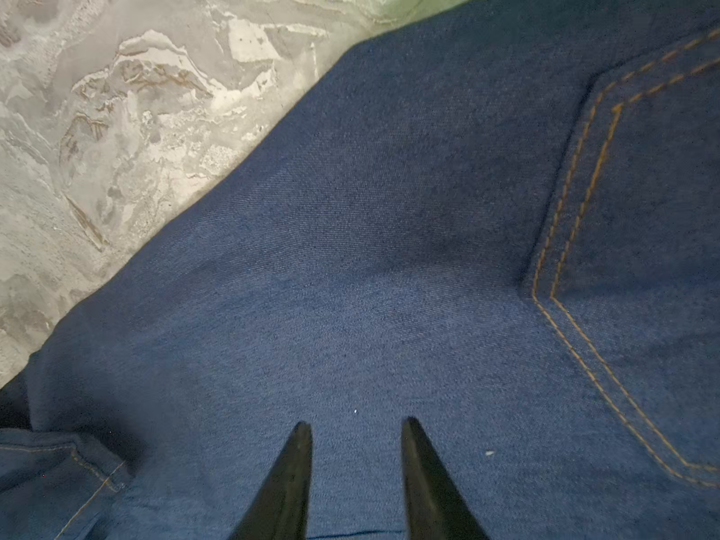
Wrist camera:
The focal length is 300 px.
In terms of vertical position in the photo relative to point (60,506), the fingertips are further up.
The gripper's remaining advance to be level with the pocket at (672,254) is 2.6 centimeters.
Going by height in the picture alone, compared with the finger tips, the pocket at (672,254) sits higher.
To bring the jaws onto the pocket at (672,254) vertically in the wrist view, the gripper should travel 4.7 centimeters up.
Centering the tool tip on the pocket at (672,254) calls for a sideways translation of 10.5 centimeters right.
